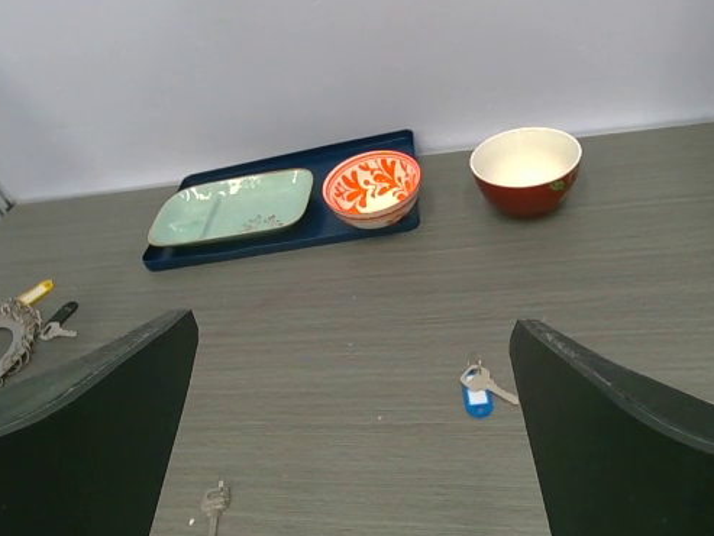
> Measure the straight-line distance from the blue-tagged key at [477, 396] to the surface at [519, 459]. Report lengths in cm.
6.4 cm
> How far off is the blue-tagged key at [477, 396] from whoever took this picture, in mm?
472 mm
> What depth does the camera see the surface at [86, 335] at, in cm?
66.1 cm
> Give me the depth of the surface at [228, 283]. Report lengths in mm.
669 mm
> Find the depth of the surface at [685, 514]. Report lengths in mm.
71 mm
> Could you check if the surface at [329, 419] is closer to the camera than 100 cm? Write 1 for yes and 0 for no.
1
